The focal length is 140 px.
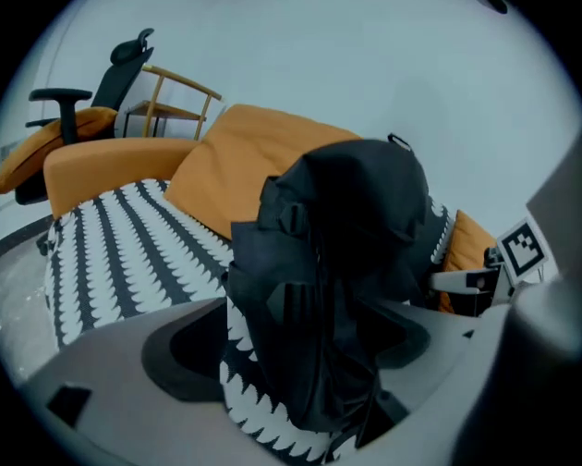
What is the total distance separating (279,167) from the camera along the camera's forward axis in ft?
0.799

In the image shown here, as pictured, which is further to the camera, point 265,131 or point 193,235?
point 265,131

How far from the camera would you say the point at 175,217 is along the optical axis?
0.243m

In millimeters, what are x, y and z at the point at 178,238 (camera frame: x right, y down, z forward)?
(-192, 9, 202)

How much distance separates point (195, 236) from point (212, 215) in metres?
0.050

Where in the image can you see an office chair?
[115, 79]

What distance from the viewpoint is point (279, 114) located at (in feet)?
0.974

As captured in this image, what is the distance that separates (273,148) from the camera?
10.03 inches

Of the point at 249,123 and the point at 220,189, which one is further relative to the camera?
the point at 249,123

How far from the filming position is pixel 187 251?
0.612 ft

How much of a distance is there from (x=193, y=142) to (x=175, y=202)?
26.6 cm

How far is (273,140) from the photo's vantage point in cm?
26.1

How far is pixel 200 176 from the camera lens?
26.5 centimetres

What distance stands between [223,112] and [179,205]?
56.7 centimetres

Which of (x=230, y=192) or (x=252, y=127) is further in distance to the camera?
(x=252, y=127)

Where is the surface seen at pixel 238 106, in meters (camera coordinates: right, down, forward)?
(-0.161, -0.387, 0.325)

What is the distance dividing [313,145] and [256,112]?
0.714 ft

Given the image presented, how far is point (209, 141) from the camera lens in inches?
11.33
